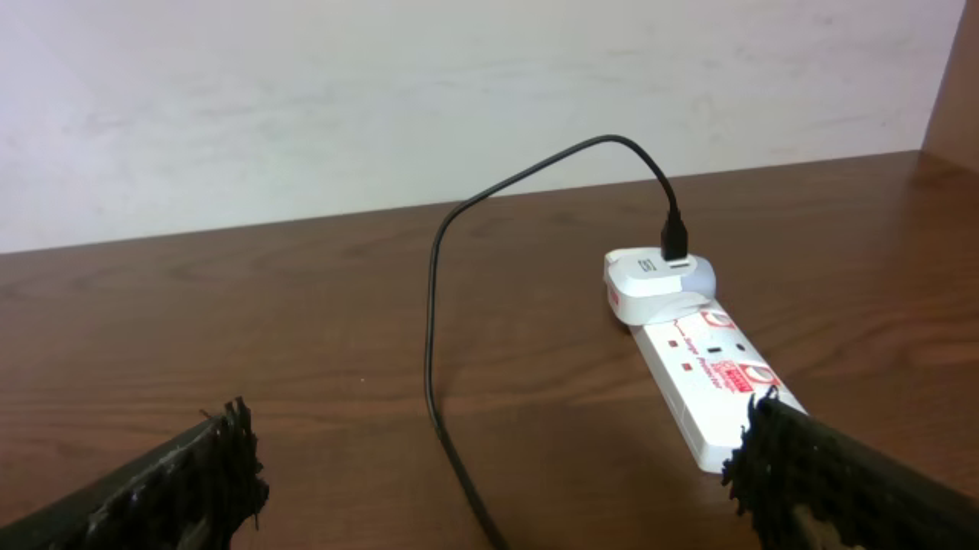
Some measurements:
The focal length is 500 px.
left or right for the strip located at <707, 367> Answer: right
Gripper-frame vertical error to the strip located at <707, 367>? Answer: down by 4.1in
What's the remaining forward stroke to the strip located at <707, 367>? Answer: 7.0in
